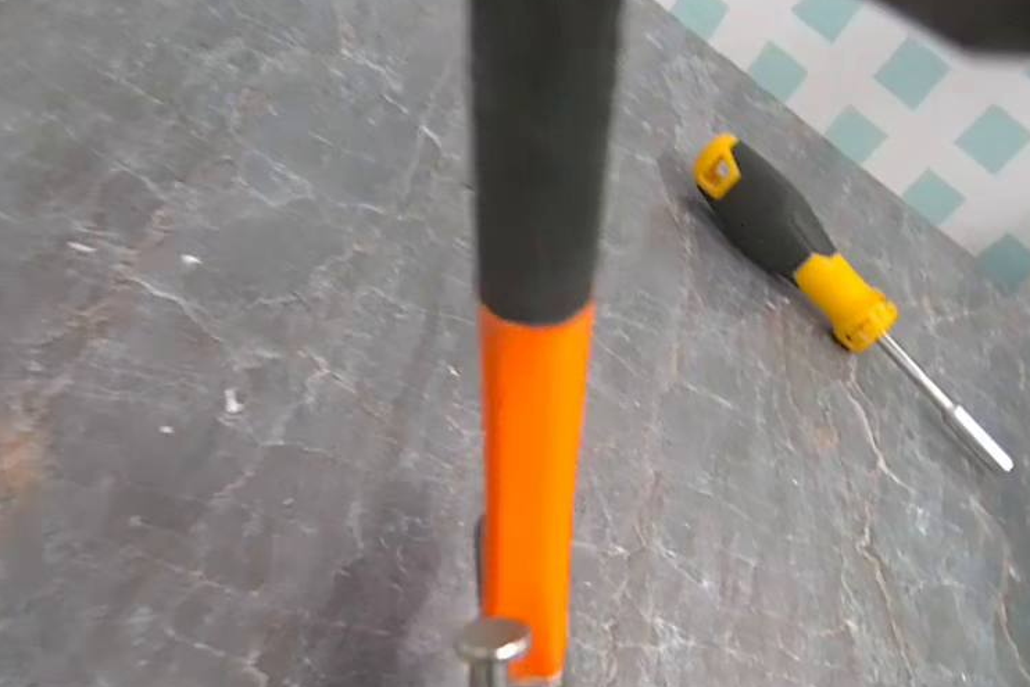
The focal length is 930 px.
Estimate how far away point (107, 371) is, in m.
0.244
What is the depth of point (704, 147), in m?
0.460
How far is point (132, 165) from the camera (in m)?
0.287
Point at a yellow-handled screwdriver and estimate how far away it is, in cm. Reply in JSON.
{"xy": [758, 204], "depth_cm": 40.2}
